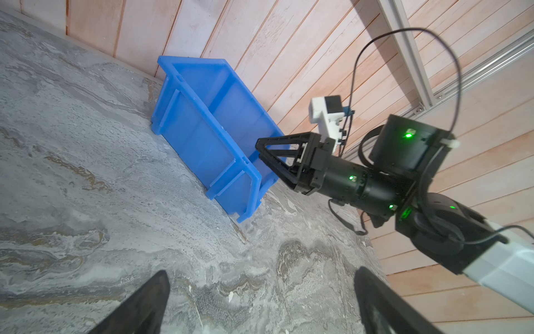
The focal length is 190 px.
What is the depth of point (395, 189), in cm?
23.6
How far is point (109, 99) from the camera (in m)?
0.289
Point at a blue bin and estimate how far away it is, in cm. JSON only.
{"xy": [210, 118], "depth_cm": 25.0}
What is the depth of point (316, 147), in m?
0.236
